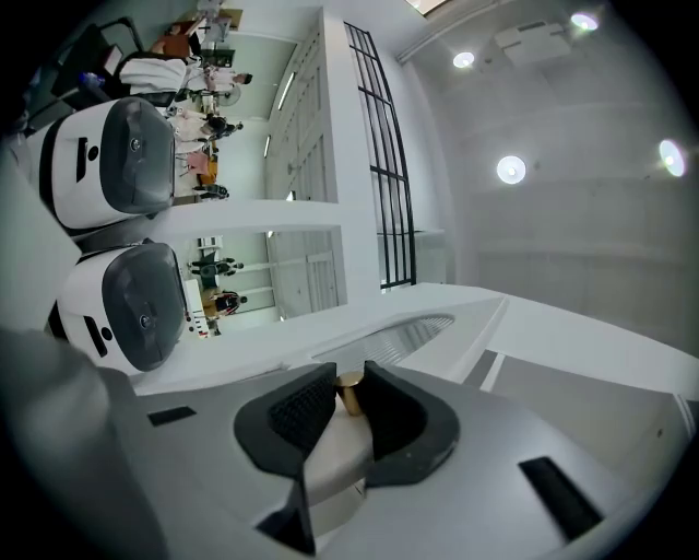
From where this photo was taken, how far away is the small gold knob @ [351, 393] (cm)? 9.8 cm
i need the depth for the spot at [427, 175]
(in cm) 291.8 cm
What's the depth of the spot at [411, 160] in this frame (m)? 2.630 m
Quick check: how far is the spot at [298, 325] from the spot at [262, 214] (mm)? 891 mm
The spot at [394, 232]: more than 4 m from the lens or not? nope
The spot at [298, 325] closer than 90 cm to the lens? nope
